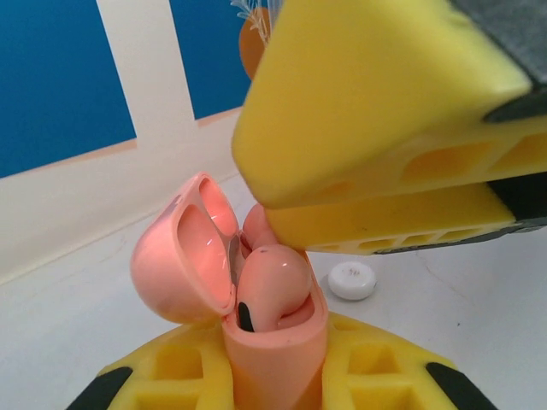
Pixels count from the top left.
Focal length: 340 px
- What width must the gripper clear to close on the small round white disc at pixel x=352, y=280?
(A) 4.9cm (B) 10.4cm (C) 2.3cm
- (A) 4.9cm
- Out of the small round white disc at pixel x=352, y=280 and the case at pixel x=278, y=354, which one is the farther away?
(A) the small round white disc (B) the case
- (A) the small round white disc
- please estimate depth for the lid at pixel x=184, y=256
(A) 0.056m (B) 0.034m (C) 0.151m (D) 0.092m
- (A) 0.056m
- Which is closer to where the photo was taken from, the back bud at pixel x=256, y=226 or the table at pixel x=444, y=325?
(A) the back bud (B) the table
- (A) the back bud
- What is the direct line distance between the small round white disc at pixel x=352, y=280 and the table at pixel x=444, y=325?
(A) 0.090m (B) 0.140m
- (A) 0.090m
